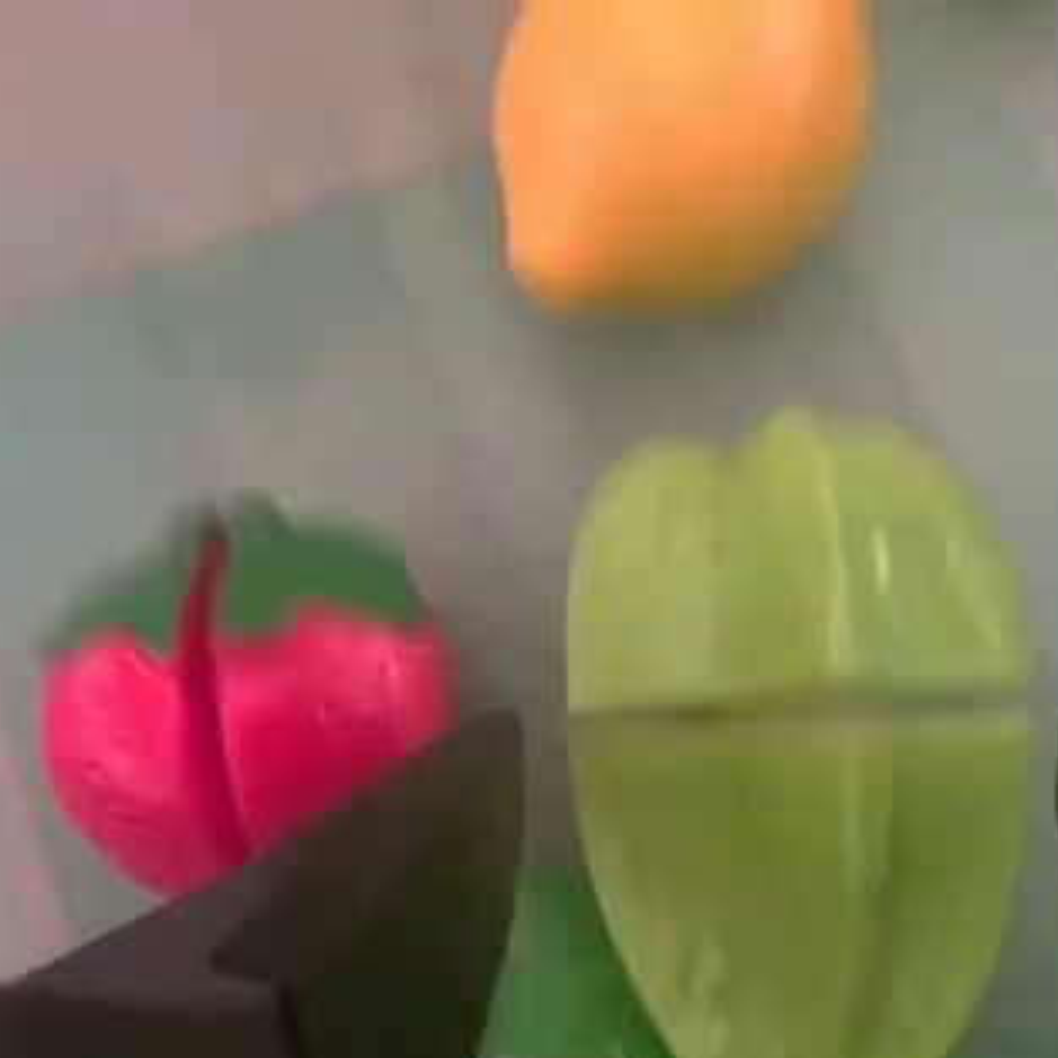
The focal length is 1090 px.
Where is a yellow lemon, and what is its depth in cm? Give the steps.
Position in the image: (677, 136)
Edge pixels: (495, 153), (860, 153)
Size in pixels = 860 − 495 = 365 px
Physical size ≈ 4.3 cm
Depth = focal length × physical size / size in pixels = 1090 × 4.3 / 365 = 12.8 cm
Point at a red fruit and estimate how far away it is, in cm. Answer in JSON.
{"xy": [238, 731], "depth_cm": 10.6}
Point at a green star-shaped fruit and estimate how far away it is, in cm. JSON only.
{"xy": [799, 762], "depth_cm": 10.4}
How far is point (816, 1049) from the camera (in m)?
0.105
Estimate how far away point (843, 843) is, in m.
0.103
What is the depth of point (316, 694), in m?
0.108
